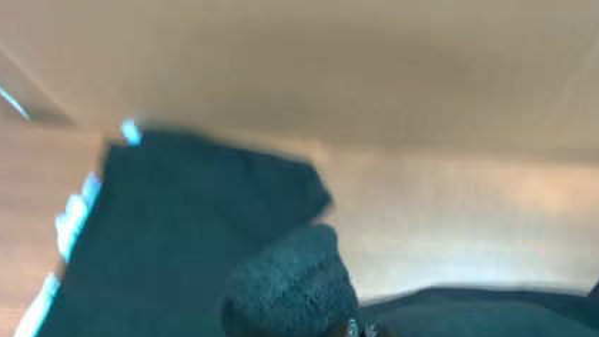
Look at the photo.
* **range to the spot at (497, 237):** 23 in
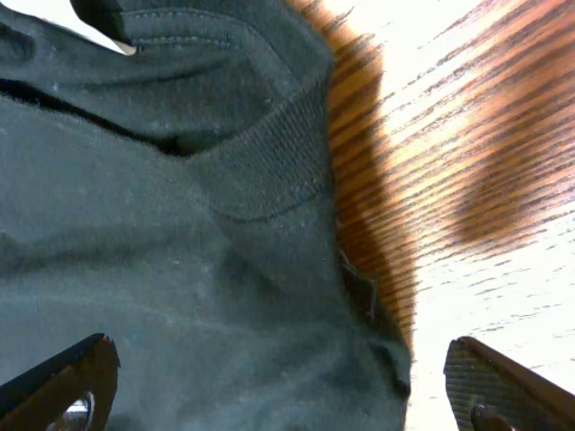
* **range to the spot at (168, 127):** 5 in
